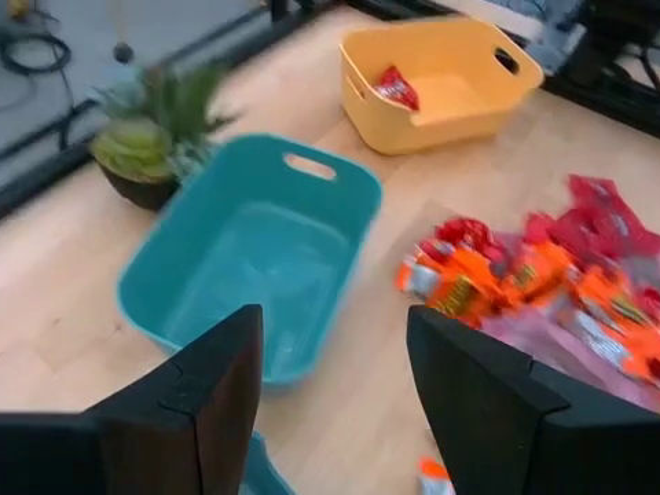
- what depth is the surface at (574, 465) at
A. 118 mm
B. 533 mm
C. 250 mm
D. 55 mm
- D
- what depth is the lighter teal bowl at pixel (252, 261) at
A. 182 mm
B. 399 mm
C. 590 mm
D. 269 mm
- B
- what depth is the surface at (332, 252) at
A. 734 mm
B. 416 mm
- B
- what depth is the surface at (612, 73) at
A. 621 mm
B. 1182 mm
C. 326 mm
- A
